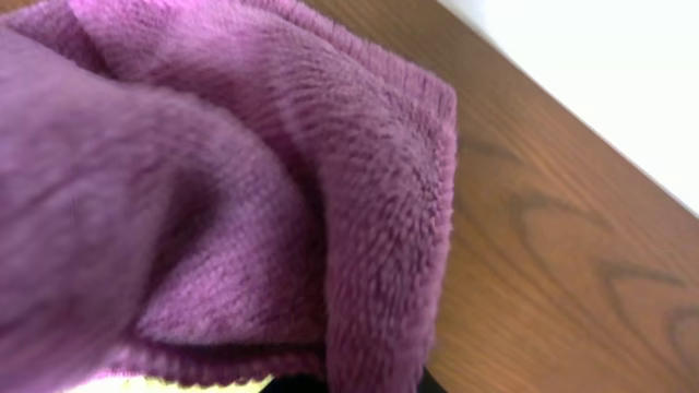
point column 457, row 60 depth value ... 27 centimetres
point column 538, row 332 camera depth ... 29 centimetres
point column 587, row 130 depth ... 31 centimetres
